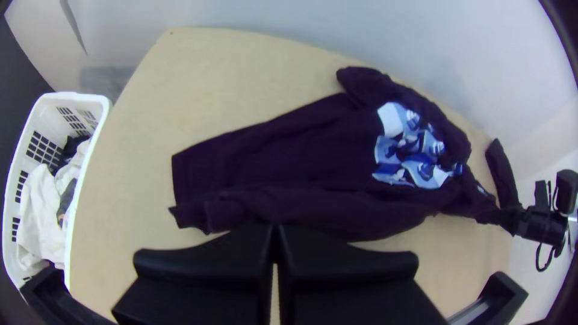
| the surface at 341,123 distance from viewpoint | 293 millimetres |
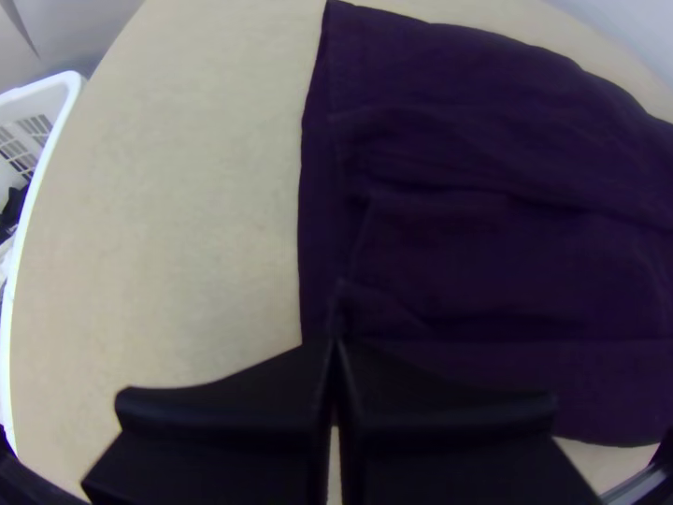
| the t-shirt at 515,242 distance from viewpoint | 157 millimetres |
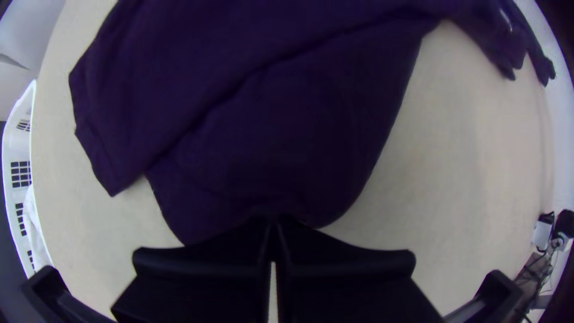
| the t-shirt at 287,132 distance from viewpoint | 127 millimetres |
